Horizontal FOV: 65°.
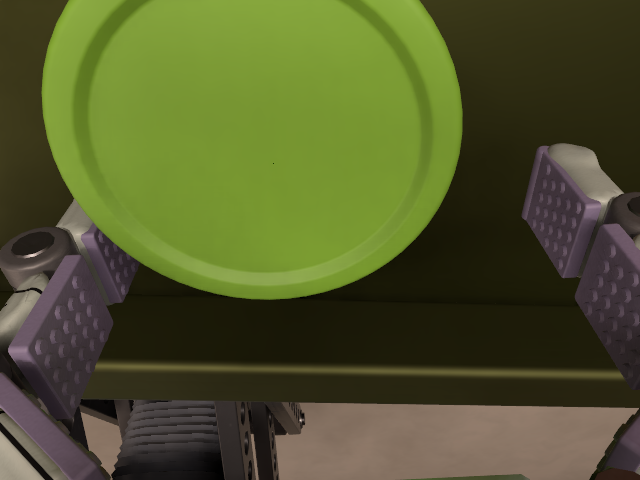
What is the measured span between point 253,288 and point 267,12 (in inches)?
2.14

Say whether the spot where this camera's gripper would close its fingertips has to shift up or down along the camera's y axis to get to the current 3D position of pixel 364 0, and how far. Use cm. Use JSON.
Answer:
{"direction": "up", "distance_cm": 2.0}

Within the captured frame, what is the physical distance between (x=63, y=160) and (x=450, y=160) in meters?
0.066

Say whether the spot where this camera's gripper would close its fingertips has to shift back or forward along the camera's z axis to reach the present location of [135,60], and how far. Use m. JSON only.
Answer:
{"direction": "back", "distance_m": 0.062}

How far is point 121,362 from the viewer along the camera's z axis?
0.234 metres

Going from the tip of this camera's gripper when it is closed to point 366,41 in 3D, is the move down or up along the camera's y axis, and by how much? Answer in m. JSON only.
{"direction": "up", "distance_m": 0.017}

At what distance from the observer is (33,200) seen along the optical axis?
0.767 ft

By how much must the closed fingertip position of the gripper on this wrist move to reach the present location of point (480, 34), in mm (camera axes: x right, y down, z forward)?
(57, -64, 51)

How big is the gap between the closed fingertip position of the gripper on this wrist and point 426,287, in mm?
149

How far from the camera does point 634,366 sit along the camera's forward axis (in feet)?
0.315

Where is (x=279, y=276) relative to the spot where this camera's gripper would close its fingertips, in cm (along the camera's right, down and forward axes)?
(-1.2, 2.1, -3.4)

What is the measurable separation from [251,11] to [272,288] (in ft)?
0.178

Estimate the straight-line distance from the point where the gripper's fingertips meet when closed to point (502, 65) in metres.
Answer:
0.105

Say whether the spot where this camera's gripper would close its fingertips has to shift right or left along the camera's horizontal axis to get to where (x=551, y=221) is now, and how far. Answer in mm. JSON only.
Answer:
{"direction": "right", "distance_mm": 54}

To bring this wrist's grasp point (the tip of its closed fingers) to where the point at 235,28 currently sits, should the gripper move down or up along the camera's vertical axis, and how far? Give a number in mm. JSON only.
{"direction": "up", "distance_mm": 18}

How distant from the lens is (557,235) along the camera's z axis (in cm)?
12.2

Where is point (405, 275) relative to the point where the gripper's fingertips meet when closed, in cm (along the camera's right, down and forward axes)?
(4.2, 3.2, 12.8)

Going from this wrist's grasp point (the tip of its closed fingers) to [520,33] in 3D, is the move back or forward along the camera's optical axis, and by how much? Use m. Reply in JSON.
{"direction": "forward", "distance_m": 0.051}

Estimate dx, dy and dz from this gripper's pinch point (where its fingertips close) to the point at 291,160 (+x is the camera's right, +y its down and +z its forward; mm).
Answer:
(-9, -1, -51)

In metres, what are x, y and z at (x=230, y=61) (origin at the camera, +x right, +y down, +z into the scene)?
(-0.014, -0.028, 0.078)
